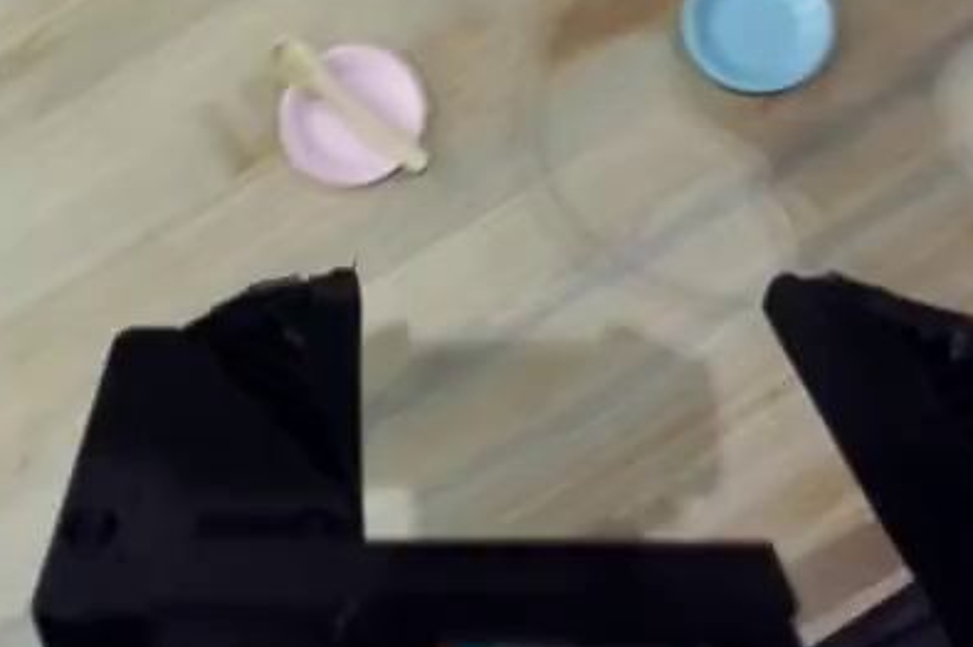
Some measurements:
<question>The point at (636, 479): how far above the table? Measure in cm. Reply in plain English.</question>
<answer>Relative to the table, the height of the point at (636, 479) is 0.0 centimeters.</answer>
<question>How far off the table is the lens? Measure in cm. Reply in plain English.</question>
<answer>The camera is 48.6 centimeters above the table.</answer>
